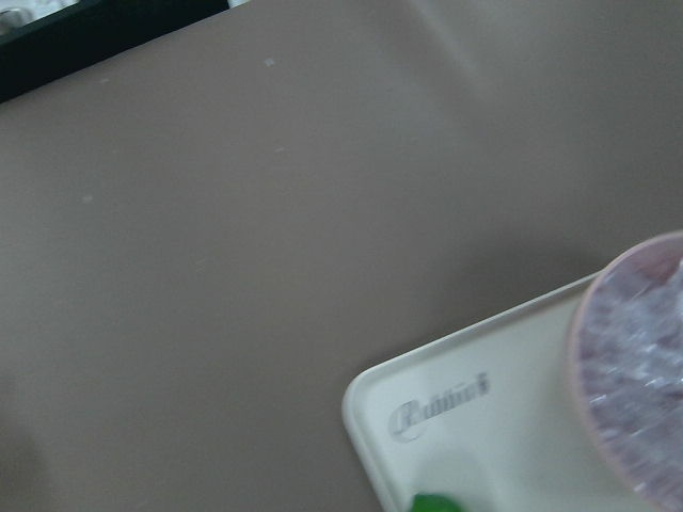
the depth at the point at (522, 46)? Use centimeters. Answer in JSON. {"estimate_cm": 47.1}
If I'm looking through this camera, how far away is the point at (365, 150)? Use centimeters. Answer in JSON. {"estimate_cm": 44.9}
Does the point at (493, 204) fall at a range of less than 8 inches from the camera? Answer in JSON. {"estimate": false}
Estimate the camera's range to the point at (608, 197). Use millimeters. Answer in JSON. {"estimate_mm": 429}
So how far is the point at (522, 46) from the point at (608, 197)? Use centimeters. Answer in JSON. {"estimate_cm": 16.6}
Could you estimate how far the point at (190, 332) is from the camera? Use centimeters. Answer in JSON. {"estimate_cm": 41.3}
